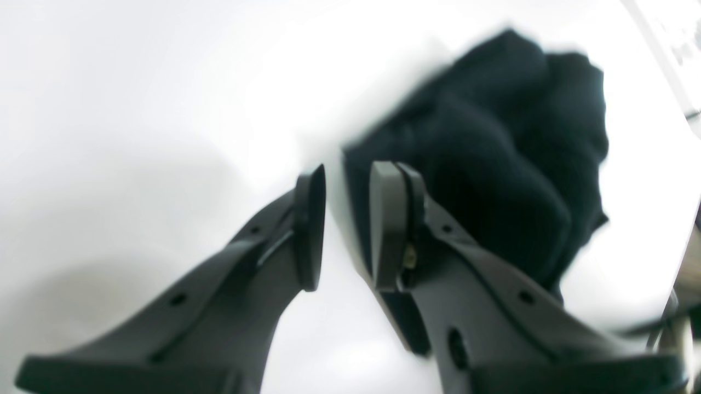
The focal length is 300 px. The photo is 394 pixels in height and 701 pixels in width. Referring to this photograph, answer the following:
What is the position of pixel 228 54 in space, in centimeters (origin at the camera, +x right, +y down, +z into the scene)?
(-8.7, -10.0, 20.3)

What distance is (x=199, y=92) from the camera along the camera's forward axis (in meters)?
0.187

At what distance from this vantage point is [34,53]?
0.158m

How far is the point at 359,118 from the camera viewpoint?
228mm

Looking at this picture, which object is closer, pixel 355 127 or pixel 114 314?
pixel 114 314

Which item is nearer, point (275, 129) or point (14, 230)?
point (14, 230)

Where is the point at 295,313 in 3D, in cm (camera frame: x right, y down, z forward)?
(-3.6, 6.6, 17.3)

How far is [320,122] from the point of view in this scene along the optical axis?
214 mm

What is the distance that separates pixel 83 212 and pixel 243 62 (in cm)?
13.1

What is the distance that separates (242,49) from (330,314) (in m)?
0.189

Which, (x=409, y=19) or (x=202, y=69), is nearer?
(x=202, y=69)

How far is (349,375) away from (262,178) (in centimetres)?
13.0

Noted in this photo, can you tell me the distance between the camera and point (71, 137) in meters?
0.154

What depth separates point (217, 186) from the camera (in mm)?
175

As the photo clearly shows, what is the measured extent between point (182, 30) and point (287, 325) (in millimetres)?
200

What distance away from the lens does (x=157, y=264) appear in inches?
6.01

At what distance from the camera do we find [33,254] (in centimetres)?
13.4

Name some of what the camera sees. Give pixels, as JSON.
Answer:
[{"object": "T-shirt", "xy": [493, 154]}]
